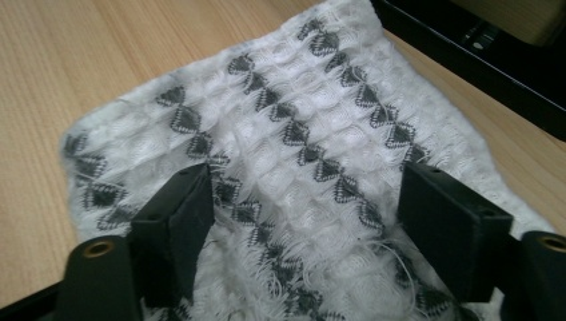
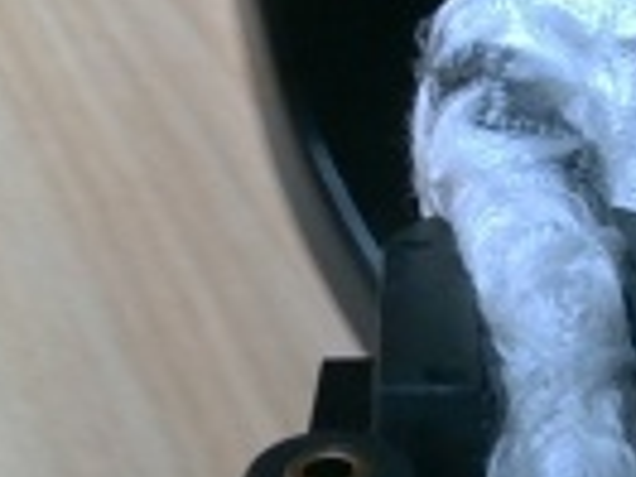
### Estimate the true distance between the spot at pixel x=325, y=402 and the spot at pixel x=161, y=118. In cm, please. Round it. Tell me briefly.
Somewhere around 7 centimeters.

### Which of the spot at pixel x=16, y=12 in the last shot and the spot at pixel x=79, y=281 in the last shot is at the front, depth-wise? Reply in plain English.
Should be the spot at pixel x=79, y=281 in the last shot.

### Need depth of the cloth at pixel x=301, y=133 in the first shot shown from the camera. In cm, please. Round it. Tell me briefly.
Around 10 centimeters.

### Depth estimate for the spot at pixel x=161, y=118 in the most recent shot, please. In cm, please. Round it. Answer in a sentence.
I'd say 15 centimeters.

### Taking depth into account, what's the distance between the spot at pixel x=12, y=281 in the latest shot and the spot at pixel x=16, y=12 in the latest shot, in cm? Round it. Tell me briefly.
Best guess: 4 centimeters.

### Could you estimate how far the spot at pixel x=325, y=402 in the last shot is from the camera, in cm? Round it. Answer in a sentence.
I'd say 9 centimeters.

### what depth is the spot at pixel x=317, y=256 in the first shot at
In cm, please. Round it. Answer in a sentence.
It's roughly 9 centimeters from the lens.

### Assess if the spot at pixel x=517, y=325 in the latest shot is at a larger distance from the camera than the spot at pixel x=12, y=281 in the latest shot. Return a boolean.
false

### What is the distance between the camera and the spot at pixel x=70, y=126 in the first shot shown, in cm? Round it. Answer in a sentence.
That's 11 centimeters.

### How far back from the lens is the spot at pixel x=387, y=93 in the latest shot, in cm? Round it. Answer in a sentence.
That's 13 centimeters.

